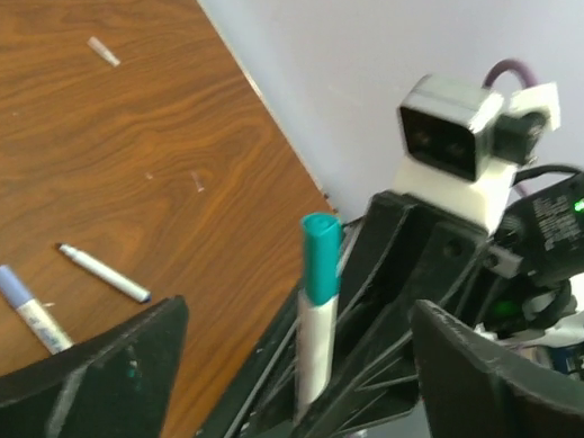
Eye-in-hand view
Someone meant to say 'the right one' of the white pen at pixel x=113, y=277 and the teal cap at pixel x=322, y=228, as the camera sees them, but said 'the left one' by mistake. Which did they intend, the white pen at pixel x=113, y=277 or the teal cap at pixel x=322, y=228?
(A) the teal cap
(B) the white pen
A
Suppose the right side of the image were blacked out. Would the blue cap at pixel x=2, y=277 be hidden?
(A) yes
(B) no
B
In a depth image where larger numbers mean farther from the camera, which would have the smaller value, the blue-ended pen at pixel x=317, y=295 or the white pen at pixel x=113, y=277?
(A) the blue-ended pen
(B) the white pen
A
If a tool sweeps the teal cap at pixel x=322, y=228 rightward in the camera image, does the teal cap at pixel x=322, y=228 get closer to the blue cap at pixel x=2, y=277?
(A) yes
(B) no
B
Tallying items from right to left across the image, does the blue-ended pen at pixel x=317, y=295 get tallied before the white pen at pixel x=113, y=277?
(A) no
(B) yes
B
